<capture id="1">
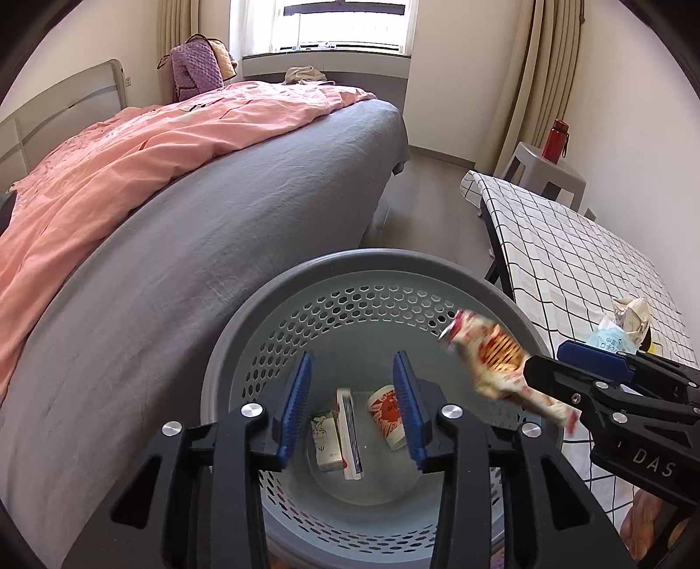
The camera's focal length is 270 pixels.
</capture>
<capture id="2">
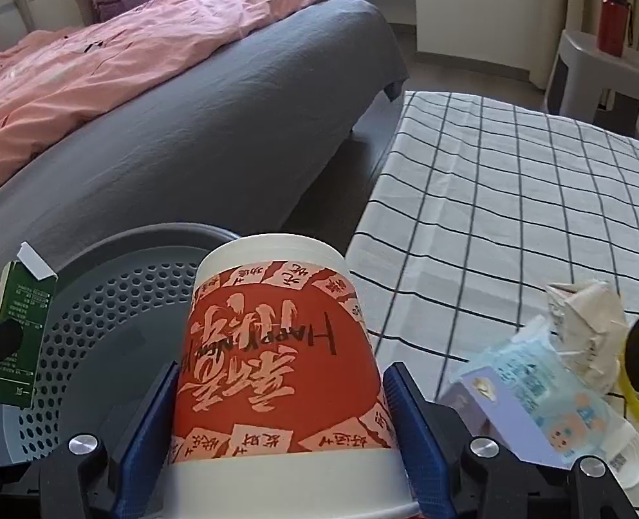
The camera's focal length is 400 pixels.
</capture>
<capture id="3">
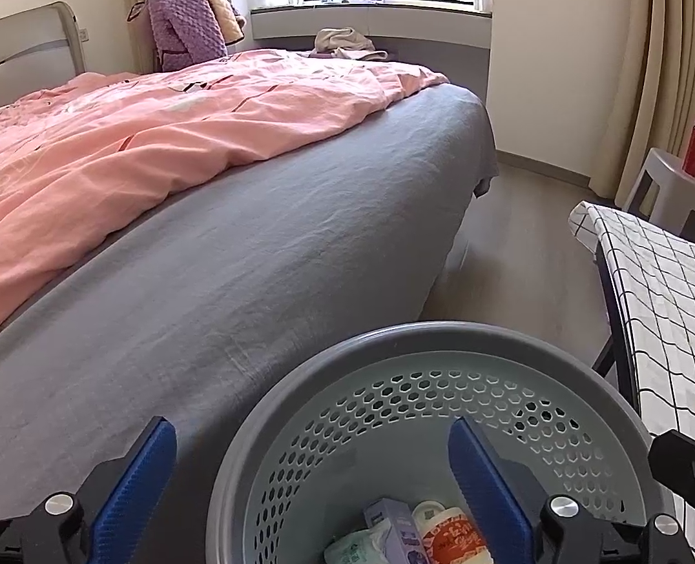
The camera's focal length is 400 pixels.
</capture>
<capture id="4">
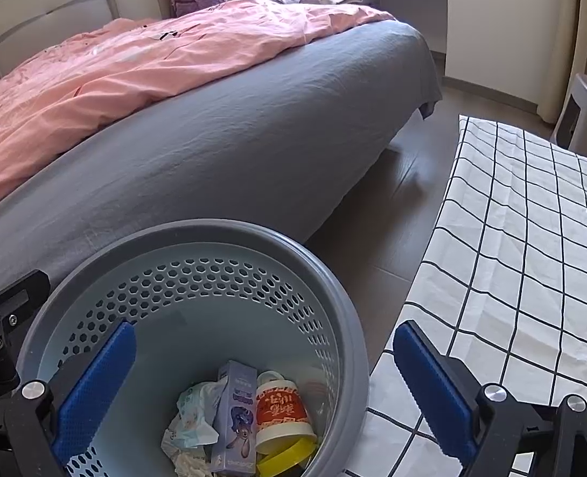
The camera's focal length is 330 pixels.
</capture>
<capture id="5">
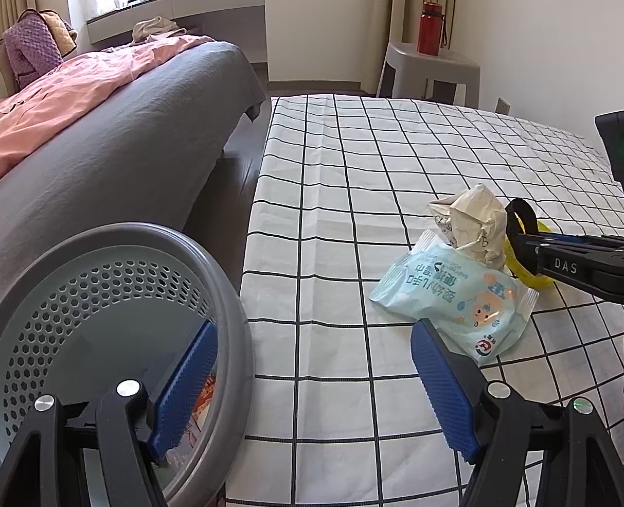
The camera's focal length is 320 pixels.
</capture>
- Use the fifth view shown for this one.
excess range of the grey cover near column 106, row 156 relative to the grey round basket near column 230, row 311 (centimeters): 20.0
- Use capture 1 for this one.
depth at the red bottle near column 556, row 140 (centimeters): 66.9
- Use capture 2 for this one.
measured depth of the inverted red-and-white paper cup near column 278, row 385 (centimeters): 8.2
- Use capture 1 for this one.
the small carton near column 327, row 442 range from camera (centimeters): 33.6
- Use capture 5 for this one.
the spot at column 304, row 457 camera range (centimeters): 14.6
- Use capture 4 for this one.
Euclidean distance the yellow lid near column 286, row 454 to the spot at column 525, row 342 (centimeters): 27.8
